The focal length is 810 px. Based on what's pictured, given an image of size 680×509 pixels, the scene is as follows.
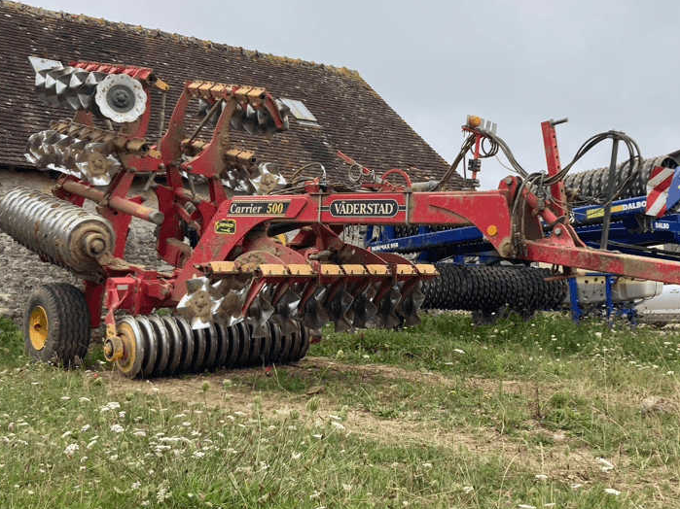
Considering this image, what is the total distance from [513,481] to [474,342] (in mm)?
5847

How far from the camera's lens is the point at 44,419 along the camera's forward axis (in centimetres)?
537

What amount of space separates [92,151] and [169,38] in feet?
31.6

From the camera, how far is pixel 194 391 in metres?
7.26

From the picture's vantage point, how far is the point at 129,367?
7875mm

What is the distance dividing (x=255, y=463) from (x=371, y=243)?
8.92 meters

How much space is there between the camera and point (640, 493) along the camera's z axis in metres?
4.02

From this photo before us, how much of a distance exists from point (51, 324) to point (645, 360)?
6316 mm

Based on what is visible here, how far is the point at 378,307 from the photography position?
789 centimetres

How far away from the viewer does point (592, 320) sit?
1214cm

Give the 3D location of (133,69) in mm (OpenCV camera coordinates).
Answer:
(-2340, -2102, 9091)

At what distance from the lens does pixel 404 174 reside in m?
8.31

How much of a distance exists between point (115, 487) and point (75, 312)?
5123 mm

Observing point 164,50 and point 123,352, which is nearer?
point 123,352

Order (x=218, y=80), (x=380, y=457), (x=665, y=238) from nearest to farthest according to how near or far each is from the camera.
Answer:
(x=380, y=457) < (x=665, y=238) < (x=218, y=80)

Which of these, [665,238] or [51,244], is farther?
[665,238]

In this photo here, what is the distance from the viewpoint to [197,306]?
7.39 m

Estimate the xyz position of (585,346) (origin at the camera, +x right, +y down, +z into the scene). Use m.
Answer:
(2.85, 1.07, 9.47)

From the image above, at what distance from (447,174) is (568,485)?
3642 millimetres

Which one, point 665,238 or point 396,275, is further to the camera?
point 665,238

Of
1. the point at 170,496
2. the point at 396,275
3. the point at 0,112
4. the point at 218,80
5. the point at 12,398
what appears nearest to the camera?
the point at 170,496

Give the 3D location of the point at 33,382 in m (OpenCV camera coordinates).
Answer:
(-2.56, 1.07, 6.73)

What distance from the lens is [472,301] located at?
12188 mm
